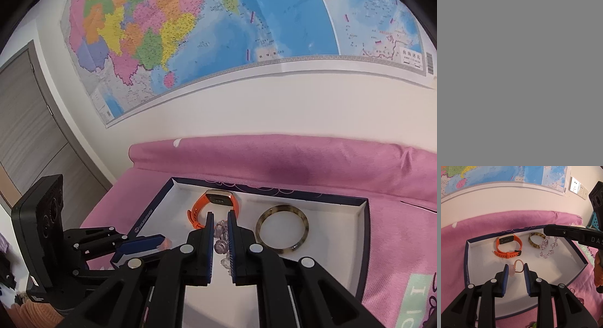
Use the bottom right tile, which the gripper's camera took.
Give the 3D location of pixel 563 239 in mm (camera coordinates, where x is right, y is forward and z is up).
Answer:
(148, 241, 26)

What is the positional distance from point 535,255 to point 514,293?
0.349 ft

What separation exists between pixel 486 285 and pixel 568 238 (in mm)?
128

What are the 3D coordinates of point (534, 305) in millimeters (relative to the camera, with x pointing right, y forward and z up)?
(27, 116, -113)

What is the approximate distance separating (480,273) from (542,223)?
0.996 feet

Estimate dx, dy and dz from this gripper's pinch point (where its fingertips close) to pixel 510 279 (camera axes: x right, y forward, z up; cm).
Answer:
(-1.2, 1.6, -3.4)

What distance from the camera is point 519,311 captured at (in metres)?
0.087

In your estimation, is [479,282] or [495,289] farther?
[479,282]

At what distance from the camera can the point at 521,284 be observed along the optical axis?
142 mm

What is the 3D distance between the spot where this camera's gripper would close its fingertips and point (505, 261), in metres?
0.050

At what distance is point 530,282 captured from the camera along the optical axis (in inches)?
3.08

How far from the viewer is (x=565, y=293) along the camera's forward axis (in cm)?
5.6

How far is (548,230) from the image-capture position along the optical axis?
0.126 metres

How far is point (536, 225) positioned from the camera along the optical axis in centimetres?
31.7

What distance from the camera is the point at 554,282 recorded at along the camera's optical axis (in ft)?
0.497

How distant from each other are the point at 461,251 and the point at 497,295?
0.598 feet

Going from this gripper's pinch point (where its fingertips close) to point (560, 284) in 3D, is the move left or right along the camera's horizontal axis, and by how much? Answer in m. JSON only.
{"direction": "right", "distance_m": 0.054}

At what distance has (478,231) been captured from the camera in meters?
0.233

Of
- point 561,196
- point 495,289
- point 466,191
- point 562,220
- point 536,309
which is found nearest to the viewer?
point 495,289

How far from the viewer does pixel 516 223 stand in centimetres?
27.8

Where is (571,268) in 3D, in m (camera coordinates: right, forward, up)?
(0.145, 0.181, -0.061)

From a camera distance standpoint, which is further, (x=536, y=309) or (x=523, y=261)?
(x=523, y=261)

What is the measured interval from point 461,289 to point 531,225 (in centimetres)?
31.9

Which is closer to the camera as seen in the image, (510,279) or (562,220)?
(510,279)

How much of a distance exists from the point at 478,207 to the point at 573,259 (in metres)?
0.352

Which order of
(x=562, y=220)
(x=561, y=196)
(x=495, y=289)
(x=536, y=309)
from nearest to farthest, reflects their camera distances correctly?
1. (x=495, y=289)
2. (x=536, y=309)
3. (x=561, y=196)
4. (x=562, y=220)

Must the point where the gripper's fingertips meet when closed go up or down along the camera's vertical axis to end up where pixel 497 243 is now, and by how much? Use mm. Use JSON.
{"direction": "up", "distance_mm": 43}
